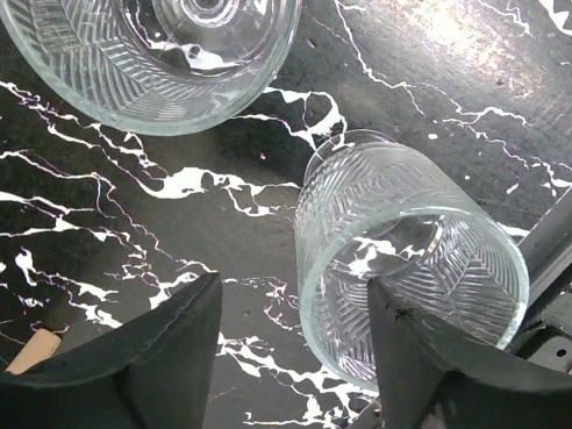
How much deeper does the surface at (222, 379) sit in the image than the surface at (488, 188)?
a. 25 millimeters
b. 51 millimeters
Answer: b.
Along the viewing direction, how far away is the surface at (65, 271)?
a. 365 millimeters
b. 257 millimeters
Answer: b.
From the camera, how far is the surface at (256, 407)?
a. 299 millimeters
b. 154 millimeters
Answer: a.
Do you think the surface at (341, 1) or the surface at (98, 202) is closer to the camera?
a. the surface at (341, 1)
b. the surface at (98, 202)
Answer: a.
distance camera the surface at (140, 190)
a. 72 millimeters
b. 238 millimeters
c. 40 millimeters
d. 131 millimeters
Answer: b.
